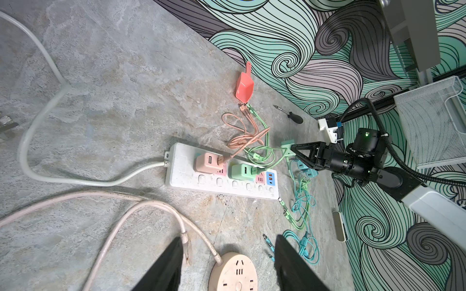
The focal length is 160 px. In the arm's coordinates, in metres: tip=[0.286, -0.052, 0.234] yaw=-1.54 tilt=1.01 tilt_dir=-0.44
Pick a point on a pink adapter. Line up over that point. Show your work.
Pink adapter: at (209, 162)
Spot straight below the gripper: (144, 230)
Offset right in the image ≈ 0.071 m
Offset up in the image ≈ 0.100 m
Image right, in the arm's axes = (cos(yaw), sin(yaw)) = (cos(-1.54), sin(-1.54)) = (0.031, -1.000)
Image up, in the arm's axes = (-sin(yaw), cos(yaw)) = (1.000, 0.031)
Move = offset right × image right + offset up × image up = 0.071 × (0.031, -1.000) + 0.100 × (1.000, 0.031) = (0.102, -0.068) m
Target = tip + move = (0.286, -0.052) + (0.102, -0.068) = (0.388, -0.120) m
Distance to move = √(0.102² + (-0.068)²) = 0.123 m
Lined up before moving (within 0.02 m)? 0.123 ≥ 0.02, so no
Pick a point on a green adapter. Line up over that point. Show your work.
Green adapter: at (242, 171)
Spot straight below the gripper: (144, 230)
Offset right in the image ≈ 0.148 m
Offset up in the image ≈ 0.097 m
Image right, in the arm's axes = (cos(yaw), sin(yaw)) = (cos(-1.54), sin(-1.54)) = (0.031, -1.000)
Image up, in the arm's axes = (-sin(yaw), cos(yaw)) = (1.000, 0.031)
Move = offset right × image right + offset up × image up = 0.148 × (0.031, -1.000) + 0.097 × (1.000, 0.031) = (0.102, -0.145) m
Target = tip + move = (0.286, -0.052) + (0.102, -0.145) = (0.388, -0.197) m
Distance to move = √(0.102² + (-0.145)²) = 0.177 m
Lined up before moving (within 0.02 m)? 0.177 ≥ 0.02, so no
